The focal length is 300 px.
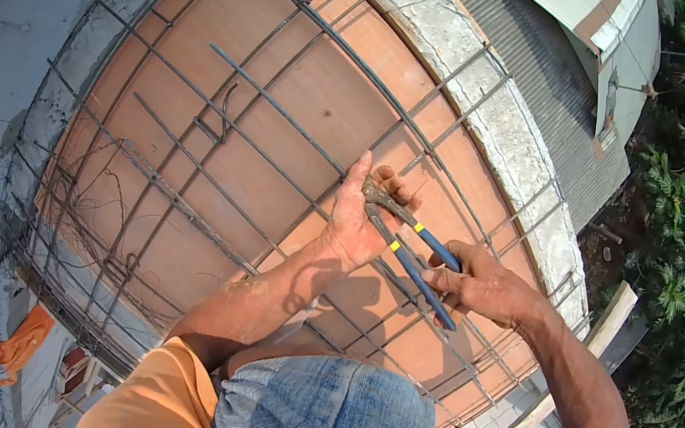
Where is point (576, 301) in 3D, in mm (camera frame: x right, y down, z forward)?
(583, 196, 547)

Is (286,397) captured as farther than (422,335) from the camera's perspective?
No

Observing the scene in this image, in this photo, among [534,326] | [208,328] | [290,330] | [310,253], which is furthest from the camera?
[290,330]

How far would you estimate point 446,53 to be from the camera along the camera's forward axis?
1.189 feet

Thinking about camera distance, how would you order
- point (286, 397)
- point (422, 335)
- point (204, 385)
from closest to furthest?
point (286, 397) → point (204, 385) → point (422, 335)

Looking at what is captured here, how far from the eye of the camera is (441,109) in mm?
402

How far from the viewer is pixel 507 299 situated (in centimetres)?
24.1

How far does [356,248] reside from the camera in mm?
332

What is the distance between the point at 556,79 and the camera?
13.451 ft

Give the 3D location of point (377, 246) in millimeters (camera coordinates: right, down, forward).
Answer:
(41, 37, 342)

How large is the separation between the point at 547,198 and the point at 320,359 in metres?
0.491

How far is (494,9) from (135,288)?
591.0 centimetres

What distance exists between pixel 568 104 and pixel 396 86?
6.124 metres

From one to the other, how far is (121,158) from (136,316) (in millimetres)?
296

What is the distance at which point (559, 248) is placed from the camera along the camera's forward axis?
1.590 ft

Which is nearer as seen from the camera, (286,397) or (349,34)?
(286,397)

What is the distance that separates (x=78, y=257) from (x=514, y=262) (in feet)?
2.685

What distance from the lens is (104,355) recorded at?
502 mm

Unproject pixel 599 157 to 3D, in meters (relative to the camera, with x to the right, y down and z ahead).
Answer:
(5.618, -1.432, 4.652)

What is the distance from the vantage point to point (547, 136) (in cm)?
464.0

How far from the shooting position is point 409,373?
543 millimetres

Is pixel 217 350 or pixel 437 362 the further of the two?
pixel 437 362

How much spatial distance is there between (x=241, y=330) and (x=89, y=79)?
47.5cm
